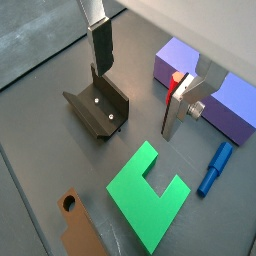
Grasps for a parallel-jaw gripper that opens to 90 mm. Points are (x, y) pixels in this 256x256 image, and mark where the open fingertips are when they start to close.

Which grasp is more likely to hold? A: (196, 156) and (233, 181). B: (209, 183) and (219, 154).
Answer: A

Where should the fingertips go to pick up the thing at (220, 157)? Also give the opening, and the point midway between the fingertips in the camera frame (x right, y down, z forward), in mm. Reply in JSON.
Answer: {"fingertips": [[202, 160], [224, 181]], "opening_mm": 45, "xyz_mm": [168, 61, 295]}

